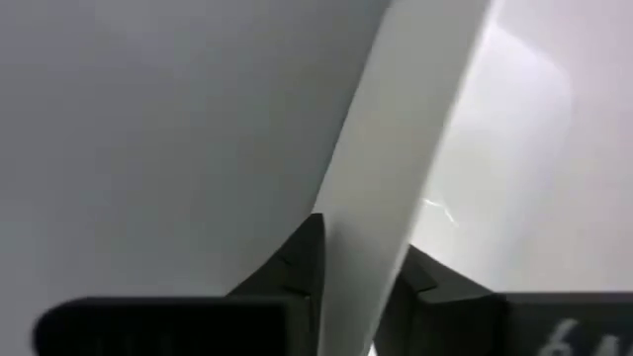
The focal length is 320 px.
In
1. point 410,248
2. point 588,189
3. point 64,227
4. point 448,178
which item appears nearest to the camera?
point 410,248

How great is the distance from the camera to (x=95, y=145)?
0.410ft

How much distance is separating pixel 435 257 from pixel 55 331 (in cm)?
15.7

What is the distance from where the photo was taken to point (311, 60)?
0.143m

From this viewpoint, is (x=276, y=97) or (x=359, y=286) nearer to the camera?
(x=359, y=286)

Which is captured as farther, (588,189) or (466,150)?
(588,189)

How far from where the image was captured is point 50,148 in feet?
0.398

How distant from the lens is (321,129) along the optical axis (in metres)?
0.146

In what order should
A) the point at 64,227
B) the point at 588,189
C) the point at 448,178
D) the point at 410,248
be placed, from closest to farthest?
the point at 410,248 → the point at 64,227 → the point at 448,178 → the point at 588,189

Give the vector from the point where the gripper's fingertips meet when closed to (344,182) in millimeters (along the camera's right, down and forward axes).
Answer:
(0, -16, 7)

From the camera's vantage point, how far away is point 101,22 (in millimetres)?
122

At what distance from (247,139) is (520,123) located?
14.0 centimetres

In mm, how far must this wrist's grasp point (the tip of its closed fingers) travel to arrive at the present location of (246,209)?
52

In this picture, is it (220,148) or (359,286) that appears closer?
(359,286)

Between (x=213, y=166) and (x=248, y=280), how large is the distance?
0.269 feet

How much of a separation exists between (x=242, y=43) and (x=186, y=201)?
0.070 metres

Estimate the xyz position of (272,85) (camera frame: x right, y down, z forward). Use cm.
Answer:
(-1.8, -3.9, 14.0)

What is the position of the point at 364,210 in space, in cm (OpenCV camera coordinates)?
(1.4, 1.0, 9.5)

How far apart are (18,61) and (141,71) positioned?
0.135 ft

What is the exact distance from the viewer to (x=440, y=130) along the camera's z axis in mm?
75

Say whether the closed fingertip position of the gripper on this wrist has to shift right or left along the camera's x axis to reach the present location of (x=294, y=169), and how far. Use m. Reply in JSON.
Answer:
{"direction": "left", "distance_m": 0.020}

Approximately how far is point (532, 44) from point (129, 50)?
190 millimetres

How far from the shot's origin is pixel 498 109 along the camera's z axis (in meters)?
0.163

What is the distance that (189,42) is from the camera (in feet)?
0.427

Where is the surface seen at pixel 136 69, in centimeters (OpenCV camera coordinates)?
(-7.0, -4.2, 12.6)

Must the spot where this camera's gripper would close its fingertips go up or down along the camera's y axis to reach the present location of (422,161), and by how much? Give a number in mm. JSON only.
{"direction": "up", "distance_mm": 22}

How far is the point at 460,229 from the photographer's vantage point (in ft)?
0.535
